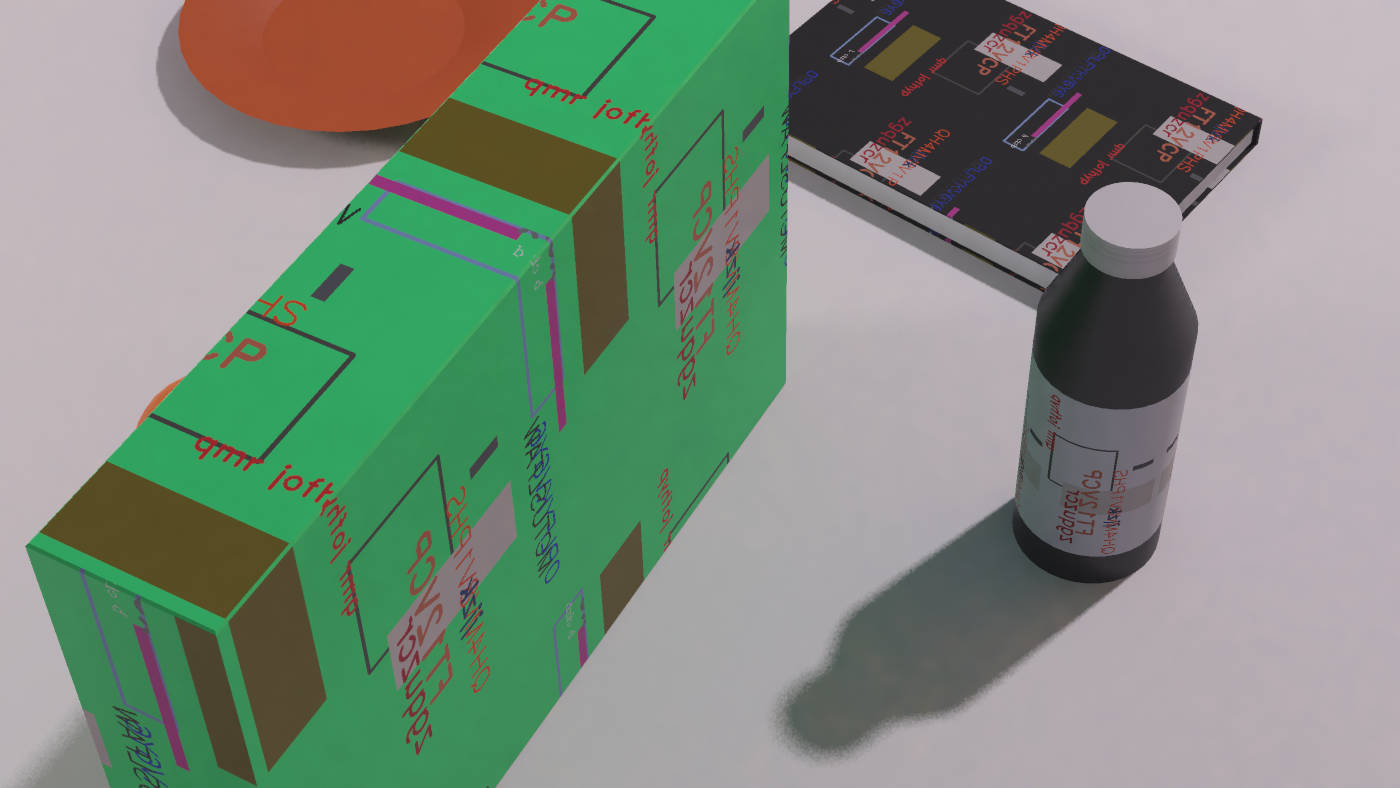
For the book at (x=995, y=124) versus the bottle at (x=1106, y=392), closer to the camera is the bottle.
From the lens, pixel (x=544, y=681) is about 79.6cm away.
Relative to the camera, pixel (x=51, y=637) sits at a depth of 83.6cm.
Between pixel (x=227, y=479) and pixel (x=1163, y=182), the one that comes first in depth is pixel (x=227, y=479).
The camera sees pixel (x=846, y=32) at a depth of 102.7cm.
